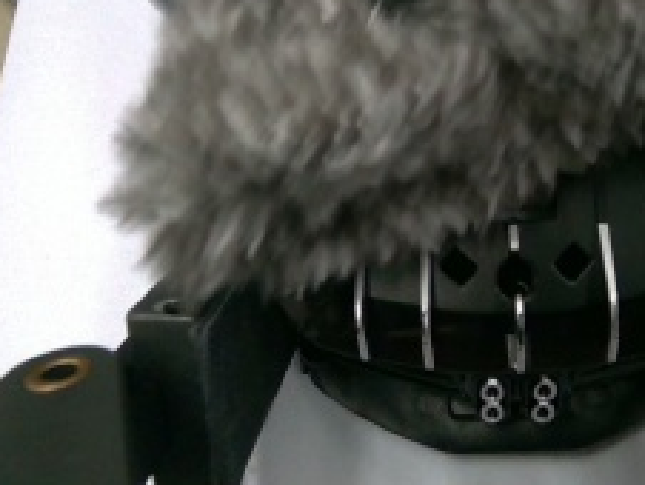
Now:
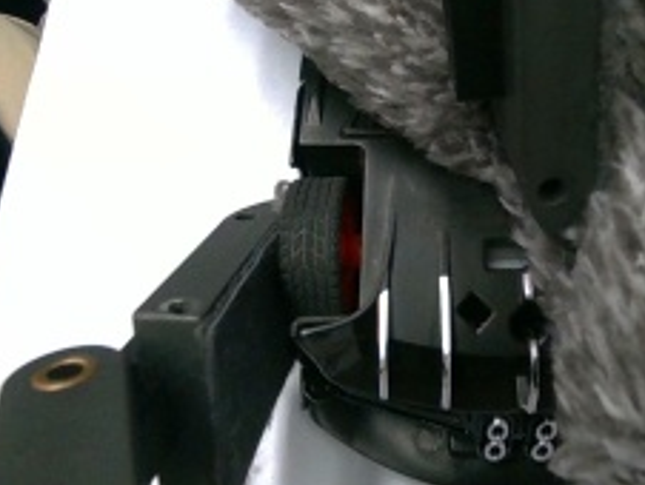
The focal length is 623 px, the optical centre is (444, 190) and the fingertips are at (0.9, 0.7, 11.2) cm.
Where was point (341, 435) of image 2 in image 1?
[339, 396]
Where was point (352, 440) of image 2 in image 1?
[348, 402]
